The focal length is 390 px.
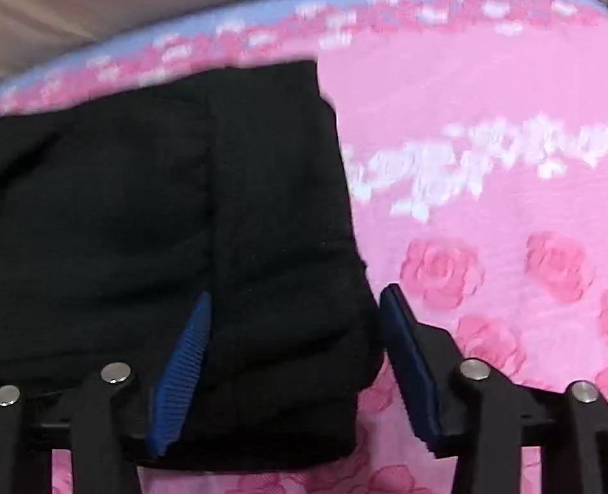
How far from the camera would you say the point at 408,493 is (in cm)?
11.4

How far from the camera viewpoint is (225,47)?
39.4cm

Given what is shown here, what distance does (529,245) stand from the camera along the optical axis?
171 mm

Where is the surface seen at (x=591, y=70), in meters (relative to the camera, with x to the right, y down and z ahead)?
(0.266, -0.150, 0.265)

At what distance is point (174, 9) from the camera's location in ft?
1.516

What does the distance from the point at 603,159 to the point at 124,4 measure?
0.581 meters

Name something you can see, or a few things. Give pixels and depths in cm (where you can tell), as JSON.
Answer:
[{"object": "pants", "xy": [144, 226]}, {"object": "bed", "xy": [586, 226], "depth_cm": 17.1}]

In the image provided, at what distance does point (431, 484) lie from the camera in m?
0.115

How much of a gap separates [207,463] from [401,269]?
0.115m

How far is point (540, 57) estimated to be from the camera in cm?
28.7

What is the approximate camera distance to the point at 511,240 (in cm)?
17.5

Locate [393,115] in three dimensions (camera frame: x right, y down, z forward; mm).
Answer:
(61, -88, 252)

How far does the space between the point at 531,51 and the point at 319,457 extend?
0.370 m

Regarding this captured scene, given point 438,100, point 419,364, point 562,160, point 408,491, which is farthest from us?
point 438,100

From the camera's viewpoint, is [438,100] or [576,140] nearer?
[576,140]

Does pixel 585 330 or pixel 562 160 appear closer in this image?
pixel 585 330

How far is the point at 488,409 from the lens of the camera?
0.067 m

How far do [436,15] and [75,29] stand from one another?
20.47 inches
